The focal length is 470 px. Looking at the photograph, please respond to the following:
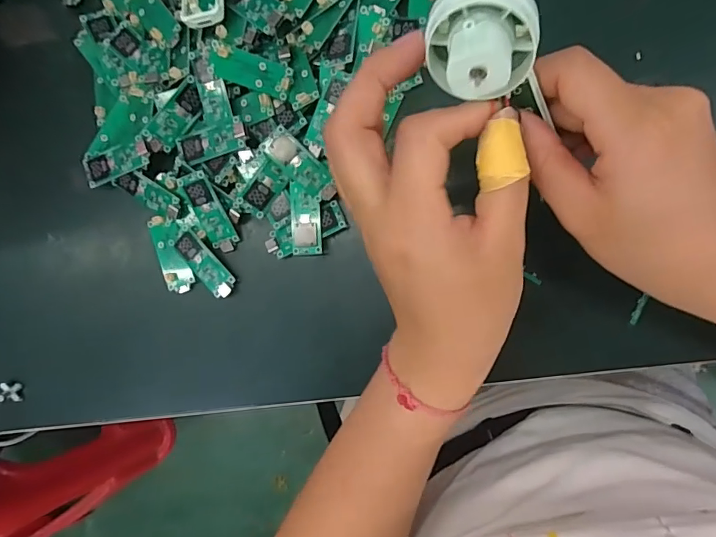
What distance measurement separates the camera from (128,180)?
0.31 meters

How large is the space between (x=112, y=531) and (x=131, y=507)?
0.235 feet

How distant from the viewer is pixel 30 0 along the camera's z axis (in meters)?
0.32

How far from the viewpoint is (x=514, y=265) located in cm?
18.5

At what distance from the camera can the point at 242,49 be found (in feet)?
0.90

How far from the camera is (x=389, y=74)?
0.550 ft

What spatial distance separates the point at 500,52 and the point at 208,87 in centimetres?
19.6

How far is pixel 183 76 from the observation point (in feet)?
0.95

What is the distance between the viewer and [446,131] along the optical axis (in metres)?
0.17

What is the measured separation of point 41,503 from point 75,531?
36.5 centimetres

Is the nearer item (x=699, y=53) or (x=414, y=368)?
(x=414, y=368)

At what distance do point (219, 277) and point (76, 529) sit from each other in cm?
118.8

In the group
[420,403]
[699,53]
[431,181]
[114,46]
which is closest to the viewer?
[431,181]

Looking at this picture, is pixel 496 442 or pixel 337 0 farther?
pixel 496 442

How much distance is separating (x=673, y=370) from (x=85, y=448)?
988 mm

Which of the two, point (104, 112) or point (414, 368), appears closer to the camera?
point (414, 368)

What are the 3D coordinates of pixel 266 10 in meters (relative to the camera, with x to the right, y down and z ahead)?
(-0.051, -0.148, 0.271)

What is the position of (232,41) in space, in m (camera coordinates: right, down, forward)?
(-0.072, -0.131, 0.274)

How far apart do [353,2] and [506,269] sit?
0.18 m

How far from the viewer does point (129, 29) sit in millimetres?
299

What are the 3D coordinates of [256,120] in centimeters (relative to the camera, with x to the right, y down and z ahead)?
(-6.1, -9.1, 29.1)

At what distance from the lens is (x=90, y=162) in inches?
12.16

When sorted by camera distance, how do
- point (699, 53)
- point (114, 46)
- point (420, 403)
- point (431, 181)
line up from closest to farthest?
point (431, 181) → point (420, 403) → point (699, 53) → point (114, 46)
